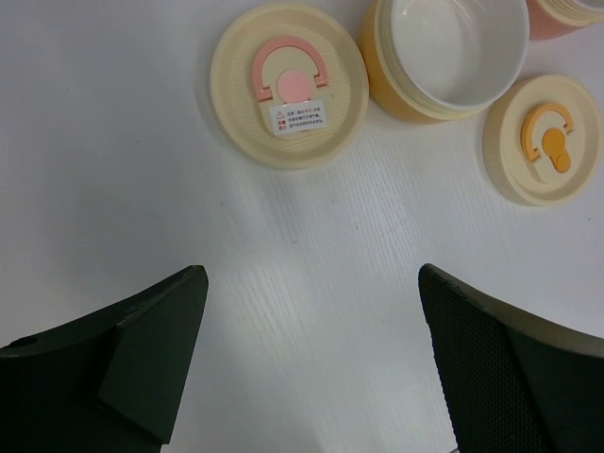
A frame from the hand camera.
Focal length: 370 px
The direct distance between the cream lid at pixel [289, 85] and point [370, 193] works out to 106mm.
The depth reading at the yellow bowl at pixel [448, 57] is 305mm.
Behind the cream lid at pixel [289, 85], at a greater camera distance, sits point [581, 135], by 77mm.
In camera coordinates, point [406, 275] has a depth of 317mm.
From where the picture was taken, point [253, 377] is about 291mm away.
